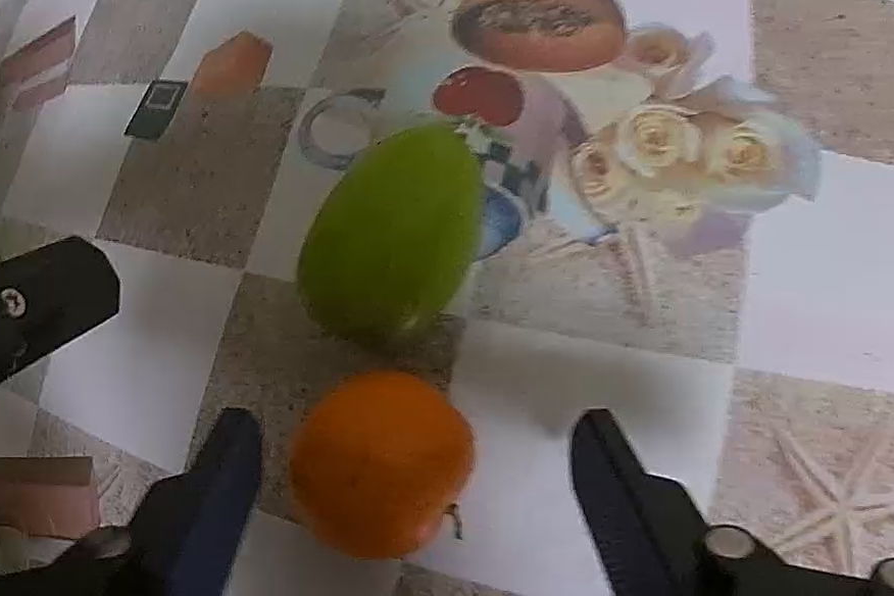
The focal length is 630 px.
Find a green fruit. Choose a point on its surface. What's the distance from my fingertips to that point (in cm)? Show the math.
Where the fingertips would meet: at (416, 434), depth ~ 12.9 cm
Green fruit: at (388, 252), depth ~ 13.2 cm
Ahead = object depth - fingertip depth = 13.2 - 12.9 = 0.3 cm
Right of the fingertips ~ -0.6 cm
Down from the fingertips ~ -3.8 cm
Straight-line distance = sqrt(ahead**2 + right**2 + down**2) = sqrt(0.3**2 + (-0.6)**2 + (-3.8)**2) = 3.9 cm
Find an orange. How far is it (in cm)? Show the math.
Location: (382, 454)
Edge pixels: (304, 420), (449, 507)
Size in pixels = sqrt((449 - 304)**2 + (507 - 420)**2) = 169 px
Physical size ~ 3.3 cm
Distance = focal length * physical size / size in pixels = 630 * 3.3 / 169 = 12.3 cm
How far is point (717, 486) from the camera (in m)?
0.125
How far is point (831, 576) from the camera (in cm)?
6.5
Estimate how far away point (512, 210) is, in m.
0.161
